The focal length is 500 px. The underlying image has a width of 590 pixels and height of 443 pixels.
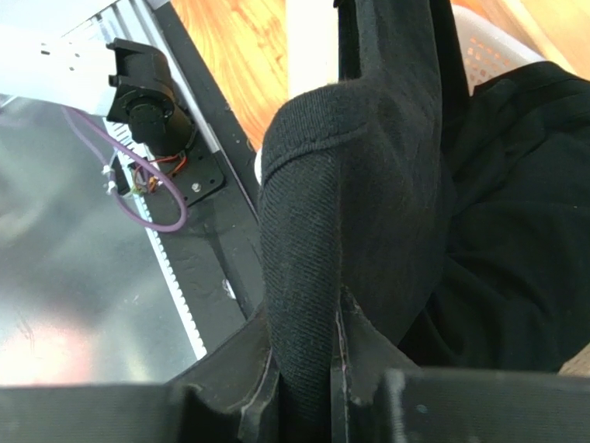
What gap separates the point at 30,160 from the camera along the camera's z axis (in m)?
0.741

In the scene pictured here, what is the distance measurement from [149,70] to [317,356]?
1.672ft

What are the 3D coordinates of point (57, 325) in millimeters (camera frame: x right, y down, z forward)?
(-293, 129, 622)

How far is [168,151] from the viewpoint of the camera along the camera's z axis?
618mm

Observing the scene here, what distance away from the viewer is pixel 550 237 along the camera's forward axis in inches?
13.60

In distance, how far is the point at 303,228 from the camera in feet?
0.300

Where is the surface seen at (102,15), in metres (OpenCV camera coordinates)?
(-0.305, -0.325, 0.804)

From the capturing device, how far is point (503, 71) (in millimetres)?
475

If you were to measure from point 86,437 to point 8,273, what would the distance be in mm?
746

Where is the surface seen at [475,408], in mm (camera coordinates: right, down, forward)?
(12, 12, 32)

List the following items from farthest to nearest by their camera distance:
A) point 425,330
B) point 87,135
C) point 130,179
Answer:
1. point 87,135
2. point 130,179
3. point 425,330

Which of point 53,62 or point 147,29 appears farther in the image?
point 147,29

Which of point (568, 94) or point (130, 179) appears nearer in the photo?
point (568, 94)

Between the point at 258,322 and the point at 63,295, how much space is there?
606 mm

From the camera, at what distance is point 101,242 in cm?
64.6

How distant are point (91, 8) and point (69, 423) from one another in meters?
0.895

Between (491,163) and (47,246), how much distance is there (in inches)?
22.20

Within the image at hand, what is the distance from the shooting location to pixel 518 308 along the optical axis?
0.327 meters

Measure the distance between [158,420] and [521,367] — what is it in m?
0.334

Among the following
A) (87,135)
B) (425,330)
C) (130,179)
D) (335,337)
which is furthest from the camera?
(87,135)

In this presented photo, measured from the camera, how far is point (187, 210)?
60.4cm

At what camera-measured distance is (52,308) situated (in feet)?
2.078

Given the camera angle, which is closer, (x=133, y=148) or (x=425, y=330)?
(x=425, y=330)
